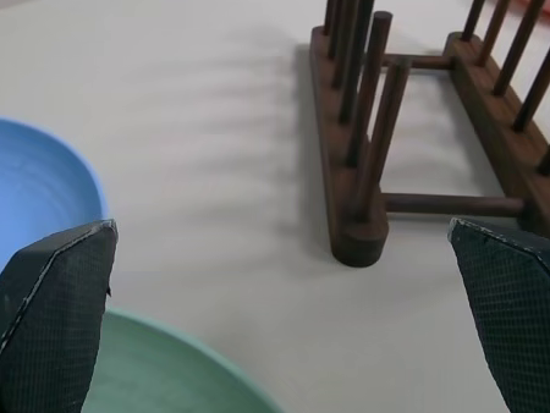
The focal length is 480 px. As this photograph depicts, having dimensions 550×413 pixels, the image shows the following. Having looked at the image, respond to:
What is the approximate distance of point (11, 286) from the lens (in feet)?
0.216

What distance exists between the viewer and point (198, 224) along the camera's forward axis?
21.9 centimetres

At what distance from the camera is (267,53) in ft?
1.136

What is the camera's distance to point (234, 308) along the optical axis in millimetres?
189

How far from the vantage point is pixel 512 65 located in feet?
0.917

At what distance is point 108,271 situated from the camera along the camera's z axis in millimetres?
96

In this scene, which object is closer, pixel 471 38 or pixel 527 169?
pixel 527 169

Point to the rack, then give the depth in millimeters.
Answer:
(434, 132), 289 millimeters

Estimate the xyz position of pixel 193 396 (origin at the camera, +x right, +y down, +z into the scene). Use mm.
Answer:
(-22, 52, 132)

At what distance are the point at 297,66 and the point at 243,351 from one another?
220 mm

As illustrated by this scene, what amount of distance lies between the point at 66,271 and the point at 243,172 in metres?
0.176

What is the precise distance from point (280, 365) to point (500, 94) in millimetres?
211

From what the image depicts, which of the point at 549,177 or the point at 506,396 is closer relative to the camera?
the point at 506,396

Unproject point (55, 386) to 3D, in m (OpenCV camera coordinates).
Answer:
(-0.032, 0.027, 0.069)

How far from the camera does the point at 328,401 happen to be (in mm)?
164

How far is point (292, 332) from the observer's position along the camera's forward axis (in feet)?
0.603

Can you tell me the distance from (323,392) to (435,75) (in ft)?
0.825

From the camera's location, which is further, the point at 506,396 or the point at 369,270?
the point at 369,270
